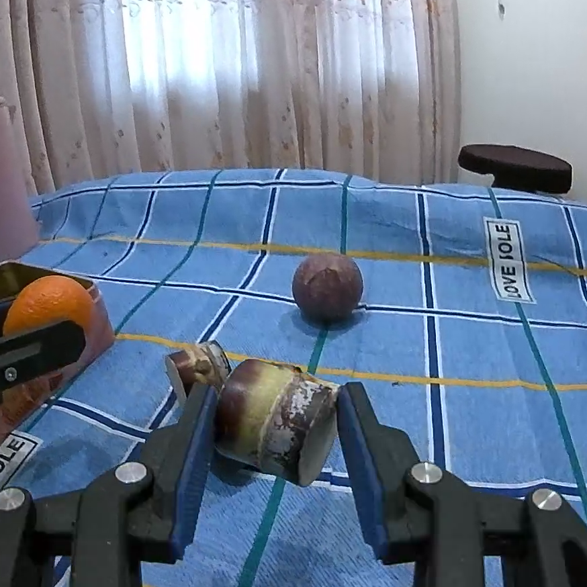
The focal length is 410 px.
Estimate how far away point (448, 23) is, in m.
1.835
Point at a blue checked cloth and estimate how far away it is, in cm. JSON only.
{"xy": [438, 338], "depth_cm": 26.4}
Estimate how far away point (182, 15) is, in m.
1.089
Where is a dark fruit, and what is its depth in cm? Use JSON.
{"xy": [327, 283], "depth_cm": 27.6}
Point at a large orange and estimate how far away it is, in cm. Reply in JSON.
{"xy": [51, 299], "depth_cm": 15.4}
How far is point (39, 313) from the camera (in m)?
0.151
